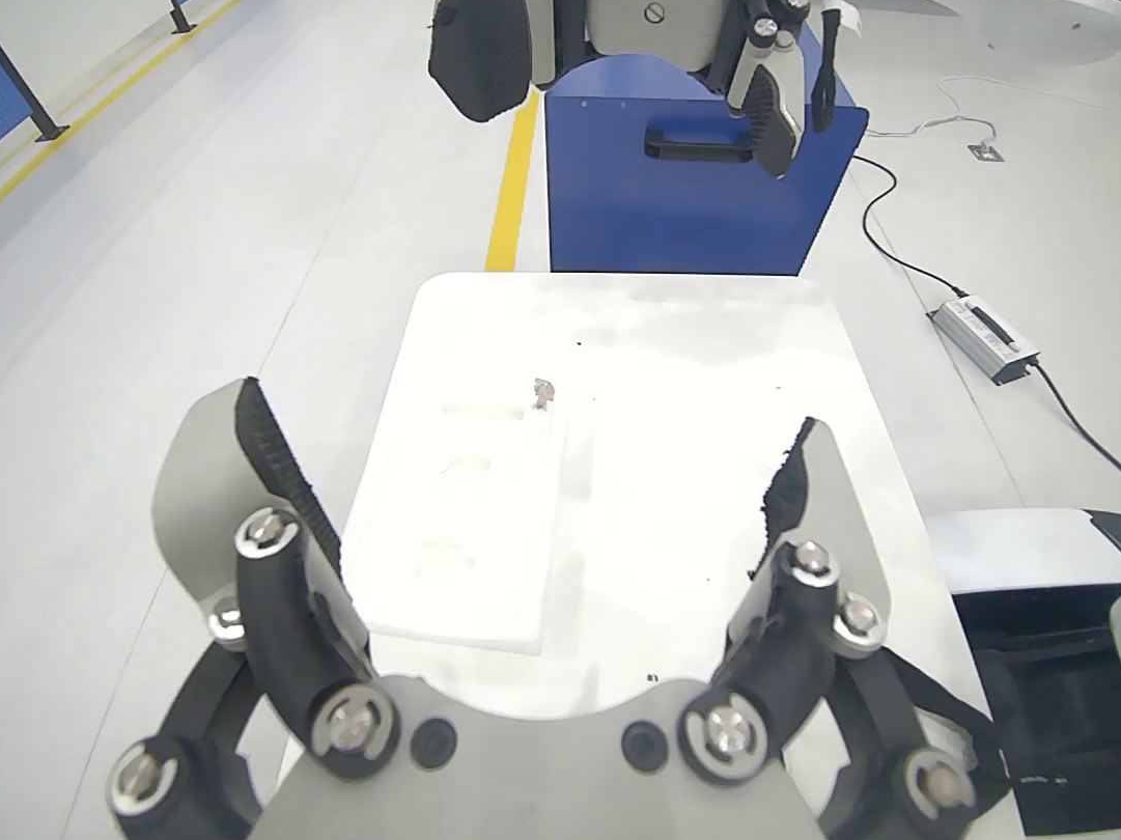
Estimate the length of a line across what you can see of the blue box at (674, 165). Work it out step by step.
Physical size ≈ 40.5 cm
Edges: (546, 162), (846, 169)
Apparent size = √((846 − 546)² + (169 − 162)²) = 300 px
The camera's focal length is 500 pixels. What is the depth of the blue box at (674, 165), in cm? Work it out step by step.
Distance from the camera = focal length × physical size ÷ apparent size = 500 × 40.5 ÷ 300 = 67.5 cm
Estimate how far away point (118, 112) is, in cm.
253.3
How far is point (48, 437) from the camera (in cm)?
132.7
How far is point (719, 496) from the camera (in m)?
0.53
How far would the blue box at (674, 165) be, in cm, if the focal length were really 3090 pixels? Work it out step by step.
Distance from the camera = focal length × physical size ÷ apparent size = 3090 × 40.5 ÷ 300 = 417.1 cm
